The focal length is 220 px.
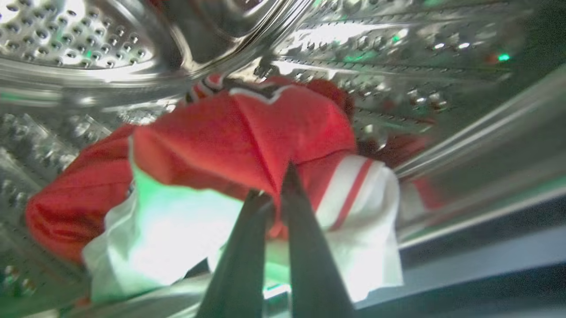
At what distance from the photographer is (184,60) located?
0.31 m

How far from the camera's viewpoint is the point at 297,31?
11.67 inches

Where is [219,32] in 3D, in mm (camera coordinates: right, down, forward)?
(-85, -169, 301)

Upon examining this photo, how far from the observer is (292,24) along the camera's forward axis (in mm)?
301

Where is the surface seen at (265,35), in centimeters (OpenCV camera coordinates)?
(-2.3, -17.2, 31.4)

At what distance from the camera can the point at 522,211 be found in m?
0.08

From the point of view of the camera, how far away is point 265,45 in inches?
12.49

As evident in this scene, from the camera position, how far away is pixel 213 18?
28.4cm

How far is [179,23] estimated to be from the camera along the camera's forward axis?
276 millimetres

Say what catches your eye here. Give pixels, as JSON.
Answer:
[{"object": "perforated steel drum", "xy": [66, 40]}, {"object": "clothes", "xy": [247, 133]}]

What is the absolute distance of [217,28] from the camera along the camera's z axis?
0.30 metres
